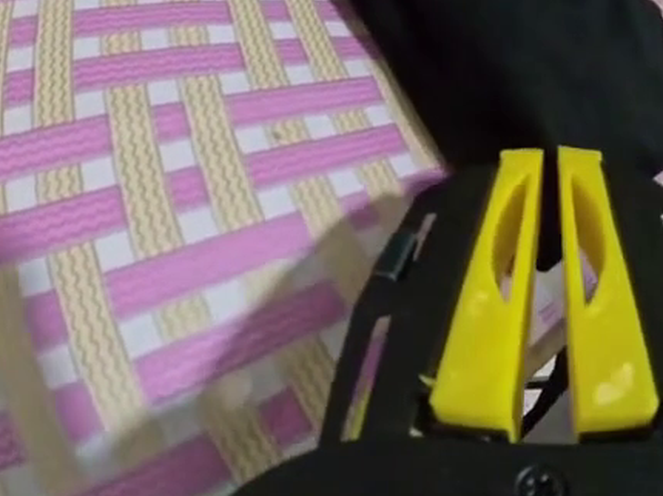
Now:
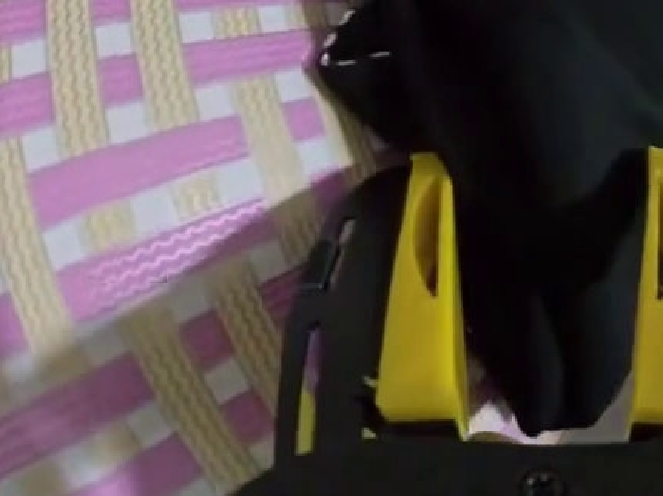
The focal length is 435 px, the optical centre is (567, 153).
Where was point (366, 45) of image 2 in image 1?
moved
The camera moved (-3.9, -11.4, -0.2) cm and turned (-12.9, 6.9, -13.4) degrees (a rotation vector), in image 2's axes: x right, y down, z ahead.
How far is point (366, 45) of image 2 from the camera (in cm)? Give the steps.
Same point in image 1: it moved, so can't triangulate
Depth: about 12.5 cm
